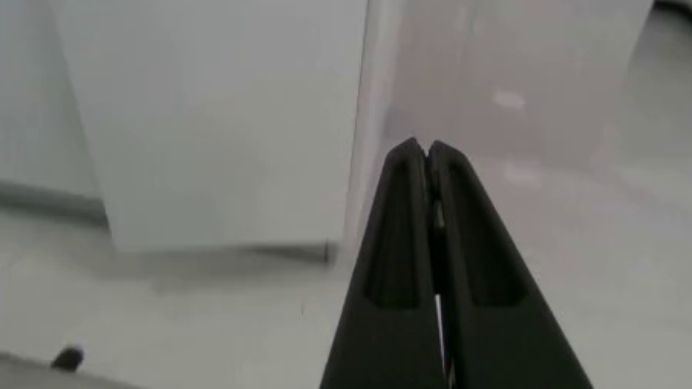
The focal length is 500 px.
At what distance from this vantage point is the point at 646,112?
4.884 feet

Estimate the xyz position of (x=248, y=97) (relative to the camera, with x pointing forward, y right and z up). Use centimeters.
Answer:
(74.6, -14.3, 14.4)

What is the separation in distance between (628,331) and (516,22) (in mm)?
765

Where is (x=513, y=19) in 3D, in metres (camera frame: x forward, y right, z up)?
(1.193, 0.423, 0.441)

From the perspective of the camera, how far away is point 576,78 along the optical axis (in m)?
1.252

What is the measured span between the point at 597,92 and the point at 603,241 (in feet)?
1.436

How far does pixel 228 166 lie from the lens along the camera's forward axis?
0.841m

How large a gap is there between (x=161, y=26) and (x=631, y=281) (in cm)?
99.1

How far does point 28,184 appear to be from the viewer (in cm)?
102.1

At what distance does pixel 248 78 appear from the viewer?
72.8 cm

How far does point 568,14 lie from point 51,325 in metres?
1.273

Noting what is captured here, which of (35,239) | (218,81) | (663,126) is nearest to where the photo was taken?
(218,81)

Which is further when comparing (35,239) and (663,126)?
(663,126)

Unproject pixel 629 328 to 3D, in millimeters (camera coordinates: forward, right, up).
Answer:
(902, 541, -257)

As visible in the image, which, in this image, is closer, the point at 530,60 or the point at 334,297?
the point at 334,297

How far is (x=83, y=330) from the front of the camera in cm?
88.0

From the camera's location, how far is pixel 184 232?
961 mm

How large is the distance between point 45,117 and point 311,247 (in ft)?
1.722

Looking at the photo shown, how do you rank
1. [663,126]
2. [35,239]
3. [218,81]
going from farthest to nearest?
[663,126]
[35,239]
[218,81]

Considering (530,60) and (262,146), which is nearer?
(262,146)

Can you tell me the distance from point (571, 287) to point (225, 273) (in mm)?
683

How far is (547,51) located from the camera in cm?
122.7

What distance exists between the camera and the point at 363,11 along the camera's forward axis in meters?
0.641
